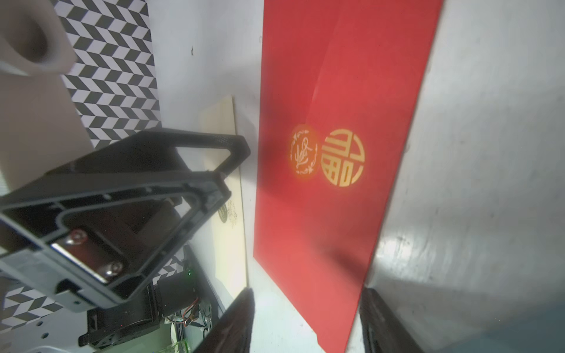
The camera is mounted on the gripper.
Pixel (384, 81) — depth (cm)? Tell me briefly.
The range from the camera to pixel (384, 81) is 7.7 centimetres.
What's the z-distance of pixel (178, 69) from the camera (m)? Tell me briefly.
In camera coordinates, pixel (178, 69) has a depth of 0.307 metres.
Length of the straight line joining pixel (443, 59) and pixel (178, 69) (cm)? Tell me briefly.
From pixel (443, 59) to pixel (178, 69) it is 36.0 centimetres.
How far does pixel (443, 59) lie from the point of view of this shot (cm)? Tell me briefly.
The camera sees pixel (443, 59) at a depth of 6.3 centimetres.
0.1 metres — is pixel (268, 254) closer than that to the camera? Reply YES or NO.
NO.
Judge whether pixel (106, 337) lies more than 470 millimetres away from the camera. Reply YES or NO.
NO.
